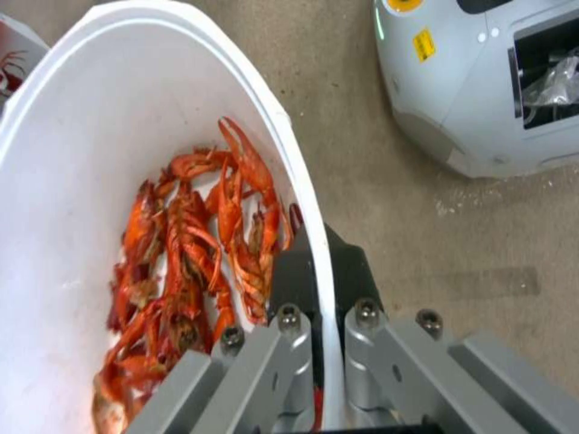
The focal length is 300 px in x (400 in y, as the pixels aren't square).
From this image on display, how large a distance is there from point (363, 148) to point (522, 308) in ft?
1.56

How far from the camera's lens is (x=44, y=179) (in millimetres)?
182

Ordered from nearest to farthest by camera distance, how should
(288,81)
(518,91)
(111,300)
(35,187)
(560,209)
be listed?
(35,187), (111,300), (518,91), (560,209), (288,81)

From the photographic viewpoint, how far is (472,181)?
725 millimetres

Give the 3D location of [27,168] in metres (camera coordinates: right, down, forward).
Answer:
(-0.155, -0.023, 0.175)

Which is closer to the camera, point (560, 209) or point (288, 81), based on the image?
point (560, 209)

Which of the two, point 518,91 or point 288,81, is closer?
point 518,91

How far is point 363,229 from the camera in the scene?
81.0cm

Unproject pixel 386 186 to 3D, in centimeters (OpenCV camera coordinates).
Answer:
(26.3, -6.6, 79.0)

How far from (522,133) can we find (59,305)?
2.196 feet

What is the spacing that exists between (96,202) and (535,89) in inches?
28.05

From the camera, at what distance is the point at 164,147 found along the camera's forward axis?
0.21 metres

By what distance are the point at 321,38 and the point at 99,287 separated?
0.80 metres

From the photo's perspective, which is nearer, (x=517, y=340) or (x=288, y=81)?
(x=517, y=340)

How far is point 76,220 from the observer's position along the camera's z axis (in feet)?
0.67

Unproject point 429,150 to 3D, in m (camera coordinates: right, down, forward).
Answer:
(0.330, -0.121, 0.689)

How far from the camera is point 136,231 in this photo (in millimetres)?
215

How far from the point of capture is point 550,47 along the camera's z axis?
1.759 feet

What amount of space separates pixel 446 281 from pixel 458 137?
0.30 metres

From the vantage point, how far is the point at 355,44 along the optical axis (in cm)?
82.0

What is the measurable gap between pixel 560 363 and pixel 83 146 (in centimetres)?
94.2

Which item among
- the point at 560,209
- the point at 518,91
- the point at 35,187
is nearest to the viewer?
the point at 35,187

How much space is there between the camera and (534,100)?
1.799ft
